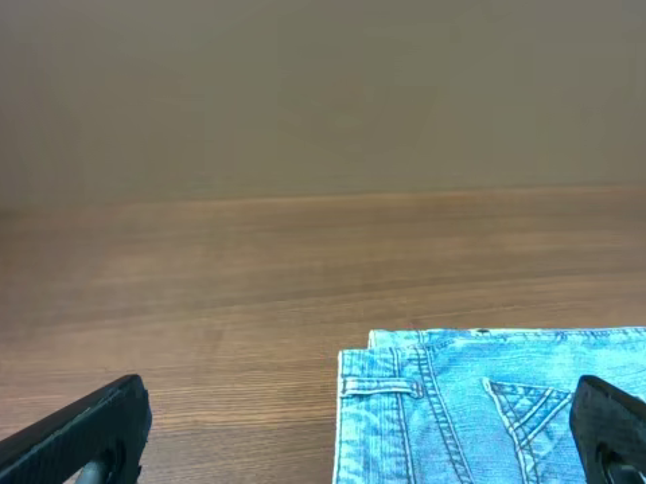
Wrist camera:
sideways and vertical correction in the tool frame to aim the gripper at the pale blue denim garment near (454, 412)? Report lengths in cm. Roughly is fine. right by 5 centimetres, down by 13 centimetres
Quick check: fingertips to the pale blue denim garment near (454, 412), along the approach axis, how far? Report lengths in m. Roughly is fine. about 0.12 metres
